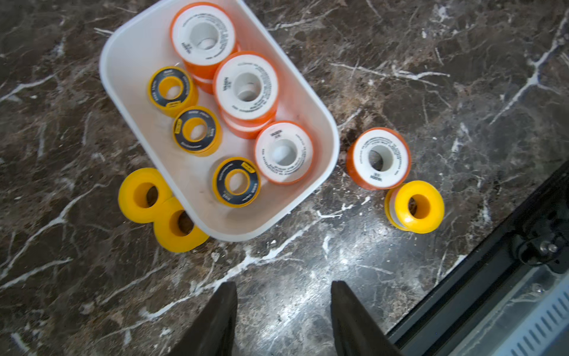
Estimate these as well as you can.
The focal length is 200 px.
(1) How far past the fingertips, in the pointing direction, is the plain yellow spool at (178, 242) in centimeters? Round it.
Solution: around 10 cm
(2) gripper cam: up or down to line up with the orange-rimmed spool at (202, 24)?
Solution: up
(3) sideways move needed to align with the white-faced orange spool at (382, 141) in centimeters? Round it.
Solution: 12 cm to the right
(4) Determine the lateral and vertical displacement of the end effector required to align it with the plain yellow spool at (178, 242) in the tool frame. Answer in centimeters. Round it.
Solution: 11 cm to the left, then 7 cm down
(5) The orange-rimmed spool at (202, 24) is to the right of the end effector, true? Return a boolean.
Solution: false
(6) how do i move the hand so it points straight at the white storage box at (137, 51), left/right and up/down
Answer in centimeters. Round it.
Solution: 16 cm to the left, then 11 cm up
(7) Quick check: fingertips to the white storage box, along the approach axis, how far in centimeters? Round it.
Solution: around 20 cm
